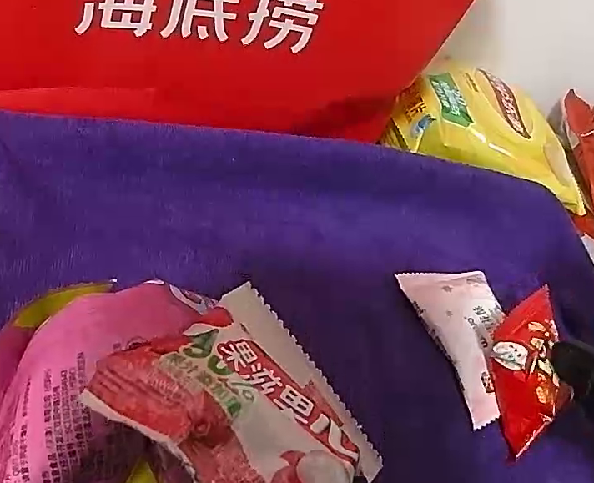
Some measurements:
| the point at <27, 362> depth (from camera) (centimeters) | 11 |
| straight-line distance the point at <309, 38> to the point at <513, 252> (centimeters) | 17 |
| depth reading for the point at <510, 362> (centimeters) | 20 |
| the point at <123, 215> camera range (centimeters) | 21 |
| the point at <513, 252> depth (from camera) (centimeters) | 29 |
